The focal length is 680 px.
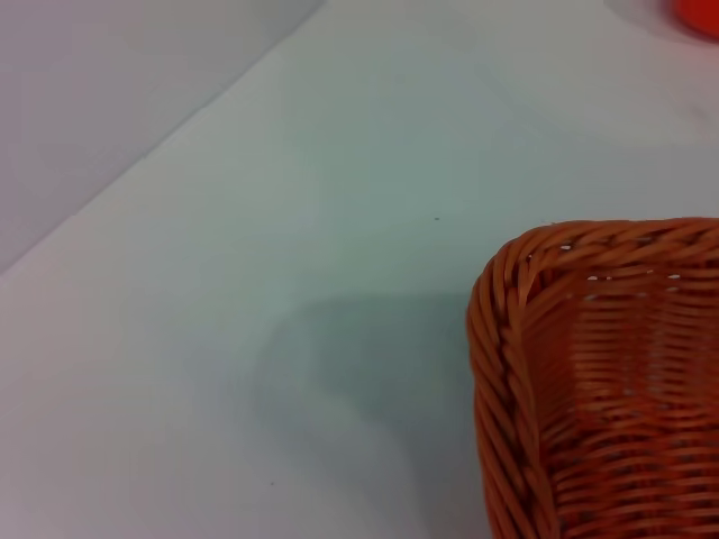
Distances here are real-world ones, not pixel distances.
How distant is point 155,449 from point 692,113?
0.985ft

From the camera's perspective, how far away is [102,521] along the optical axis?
26.6 centimetres

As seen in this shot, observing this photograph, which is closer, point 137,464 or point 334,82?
point 137,464

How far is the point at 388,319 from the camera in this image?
30.2 centimetres

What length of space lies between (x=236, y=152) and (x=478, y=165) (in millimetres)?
126

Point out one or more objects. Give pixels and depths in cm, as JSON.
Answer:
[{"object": "basket", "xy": [595, 381], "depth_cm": 25.2}]

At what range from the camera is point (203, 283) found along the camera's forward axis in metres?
0.320

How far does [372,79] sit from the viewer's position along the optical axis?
1.250ft

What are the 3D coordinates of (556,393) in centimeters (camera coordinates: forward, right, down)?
(25.2, 7.5, 4.4)

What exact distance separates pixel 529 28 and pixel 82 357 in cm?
29.4

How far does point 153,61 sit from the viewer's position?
330 millimetres

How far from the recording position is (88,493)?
273 millimetres

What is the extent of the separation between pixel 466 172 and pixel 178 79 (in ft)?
0.504

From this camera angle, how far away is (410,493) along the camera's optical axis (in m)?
0.262

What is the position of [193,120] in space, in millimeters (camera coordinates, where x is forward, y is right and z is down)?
(376, -86, -83)

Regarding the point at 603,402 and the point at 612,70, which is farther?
the point at 612,70

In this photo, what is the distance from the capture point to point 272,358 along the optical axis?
0.297 m
